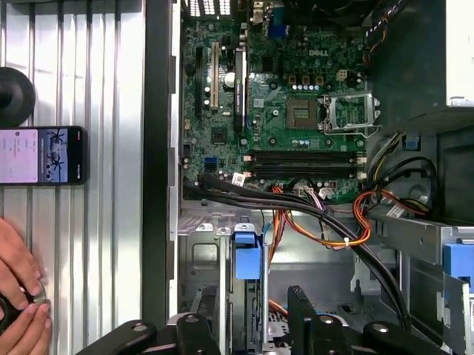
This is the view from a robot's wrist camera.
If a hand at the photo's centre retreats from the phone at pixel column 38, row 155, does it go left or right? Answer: right
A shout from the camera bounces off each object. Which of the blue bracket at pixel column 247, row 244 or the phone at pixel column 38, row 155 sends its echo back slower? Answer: the phone
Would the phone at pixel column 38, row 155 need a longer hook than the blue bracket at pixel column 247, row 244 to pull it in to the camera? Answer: yes
